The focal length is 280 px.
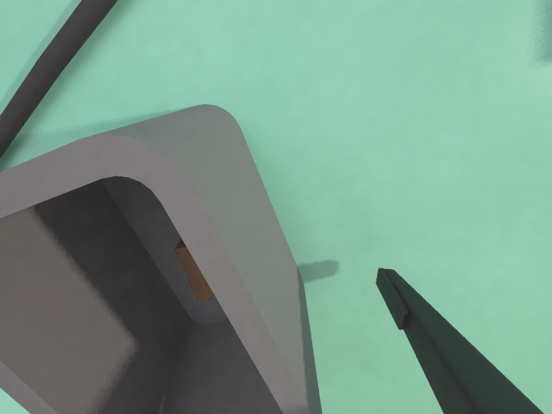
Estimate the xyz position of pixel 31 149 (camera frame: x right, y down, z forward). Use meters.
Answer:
(-0.088, -0.021, 0.101)

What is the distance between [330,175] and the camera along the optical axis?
10.5 centimetres

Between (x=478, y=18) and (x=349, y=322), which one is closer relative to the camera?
(x=478, y=18)

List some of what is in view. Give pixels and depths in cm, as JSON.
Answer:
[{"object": "bin", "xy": [128, 284], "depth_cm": 9.9}]

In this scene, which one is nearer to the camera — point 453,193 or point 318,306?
point 453,193

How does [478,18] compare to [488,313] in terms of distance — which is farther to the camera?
[488,313]

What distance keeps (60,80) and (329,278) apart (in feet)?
0.40

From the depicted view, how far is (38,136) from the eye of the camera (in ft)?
0.33

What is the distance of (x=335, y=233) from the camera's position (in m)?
0.12

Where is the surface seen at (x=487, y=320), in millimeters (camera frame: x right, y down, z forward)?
(101, 54, 134)

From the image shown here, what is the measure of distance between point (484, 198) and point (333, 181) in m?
0.06

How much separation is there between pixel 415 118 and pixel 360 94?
0.02 meters

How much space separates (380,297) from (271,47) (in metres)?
0.11

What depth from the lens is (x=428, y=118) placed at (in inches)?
3.82

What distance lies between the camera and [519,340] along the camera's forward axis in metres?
0.14

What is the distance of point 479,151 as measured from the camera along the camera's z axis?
0.334 ft

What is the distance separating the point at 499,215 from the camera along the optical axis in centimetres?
11.2

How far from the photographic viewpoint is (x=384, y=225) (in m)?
0.11
